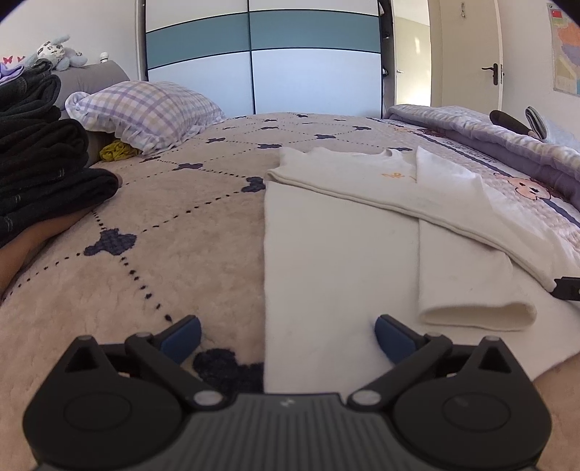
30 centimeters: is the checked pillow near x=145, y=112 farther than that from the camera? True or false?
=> true
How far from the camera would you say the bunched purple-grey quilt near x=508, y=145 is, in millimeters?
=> 470 millimeters
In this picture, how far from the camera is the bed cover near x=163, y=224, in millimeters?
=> 271 millimeters
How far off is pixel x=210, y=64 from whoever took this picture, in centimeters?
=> 140.9 centimeters
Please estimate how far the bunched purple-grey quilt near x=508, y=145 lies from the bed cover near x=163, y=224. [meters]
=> 0.760 meters
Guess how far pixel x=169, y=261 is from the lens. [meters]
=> 0.209 meters
